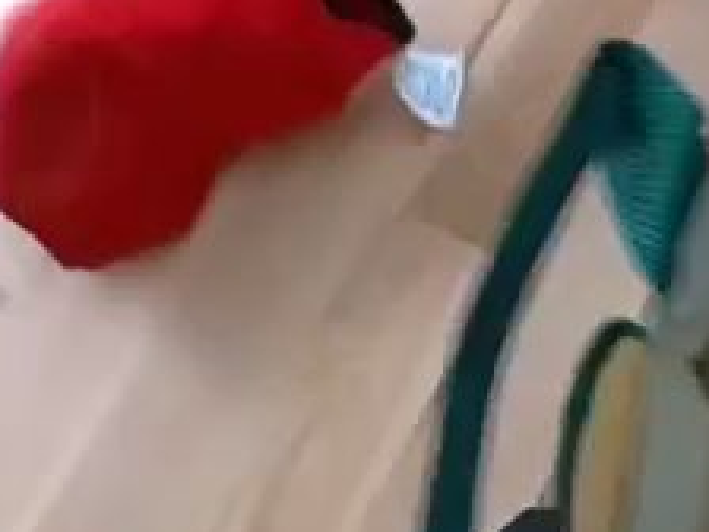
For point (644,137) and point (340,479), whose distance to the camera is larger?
point (340,479)
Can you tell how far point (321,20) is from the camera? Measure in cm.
31.2 cm
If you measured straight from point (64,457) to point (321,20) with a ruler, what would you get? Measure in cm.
15.5 cm
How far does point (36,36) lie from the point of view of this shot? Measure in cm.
32.1 cm
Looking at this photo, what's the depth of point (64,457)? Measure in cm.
34.2 cm
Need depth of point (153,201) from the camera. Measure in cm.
32.8 cm
